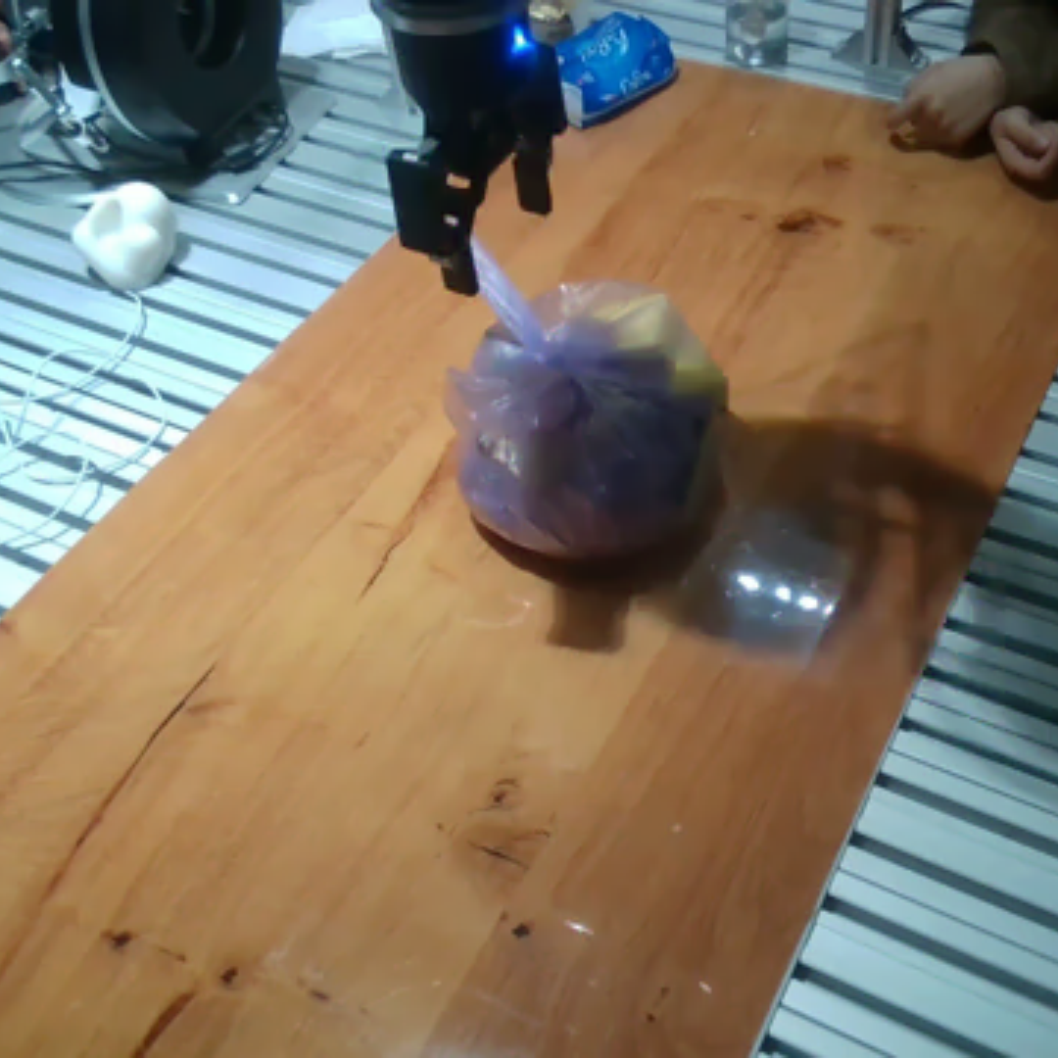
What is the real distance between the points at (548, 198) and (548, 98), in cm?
6.3
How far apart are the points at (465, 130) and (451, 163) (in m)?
0.019
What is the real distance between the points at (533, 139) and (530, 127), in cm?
0.9
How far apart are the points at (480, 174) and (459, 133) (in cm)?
2.8
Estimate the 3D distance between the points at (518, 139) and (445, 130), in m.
0.079
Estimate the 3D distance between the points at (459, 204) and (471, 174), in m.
0.018
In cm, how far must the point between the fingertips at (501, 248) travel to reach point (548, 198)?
4.4
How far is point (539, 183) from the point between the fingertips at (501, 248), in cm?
4.7
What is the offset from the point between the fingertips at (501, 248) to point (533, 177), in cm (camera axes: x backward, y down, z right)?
0.1, -4.4, 2.0
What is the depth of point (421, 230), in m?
0.767
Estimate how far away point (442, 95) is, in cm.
72.1
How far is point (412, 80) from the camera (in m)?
0.724
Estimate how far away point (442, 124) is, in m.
0.735
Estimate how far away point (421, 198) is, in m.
0.736
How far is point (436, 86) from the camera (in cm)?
71.8
